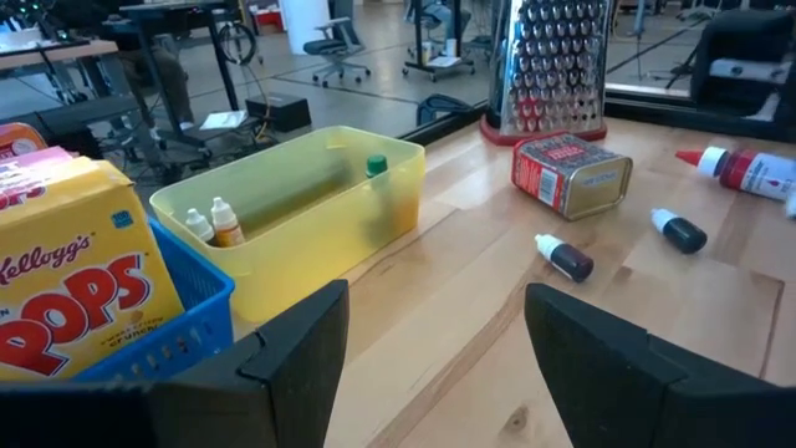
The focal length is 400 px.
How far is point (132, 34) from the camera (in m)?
2.540
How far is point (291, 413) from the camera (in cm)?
6.8
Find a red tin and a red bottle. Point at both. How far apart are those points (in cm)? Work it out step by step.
Red tin: pixel (571, 174), depth ≈ 32.3 cm
Red bottle: pixel (746, 168), depth ≈ 34.8 cm
Difference across the image ≈ 16.5 cm
Depth difference = 34.8 - 32.3 = 2.5 cm
Distance = sqrt(difference across the image^2 + depth difference^2) = sqrt(16.5^2 + 2.5^2) = 16.7 cm
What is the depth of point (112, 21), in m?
2.466
